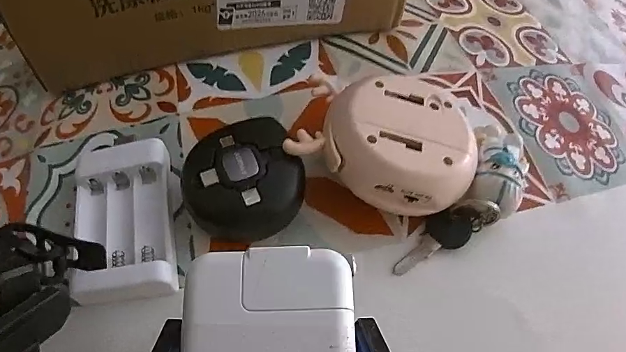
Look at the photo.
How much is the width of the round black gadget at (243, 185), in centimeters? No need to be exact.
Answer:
I'd say 5 centimeters.
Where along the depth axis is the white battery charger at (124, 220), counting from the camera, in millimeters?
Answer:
It's roughly 191 millimeters from the lens.
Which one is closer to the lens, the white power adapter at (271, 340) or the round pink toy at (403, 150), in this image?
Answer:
That's the white power adapter.
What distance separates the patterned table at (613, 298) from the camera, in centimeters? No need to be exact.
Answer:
Close to 16 centimeters.
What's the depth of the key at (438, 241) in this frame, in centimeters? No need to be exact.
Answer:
Depth: 18 centimeters.
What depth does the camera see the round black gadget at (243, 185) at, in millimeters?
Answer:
About 173 millimeters.
